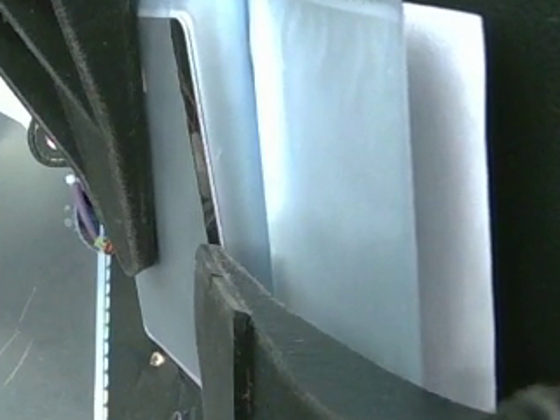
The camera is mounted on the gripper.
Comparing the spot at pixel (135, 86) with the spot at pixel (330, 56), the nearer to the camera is the spot at pixel (330, 56).
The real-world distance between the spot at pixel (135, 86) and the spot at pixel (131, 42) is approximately 0.4 in.
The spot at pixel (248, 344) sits 4.0 in from the camera.
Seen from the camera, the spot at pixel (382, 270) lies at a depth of 4.2 in.
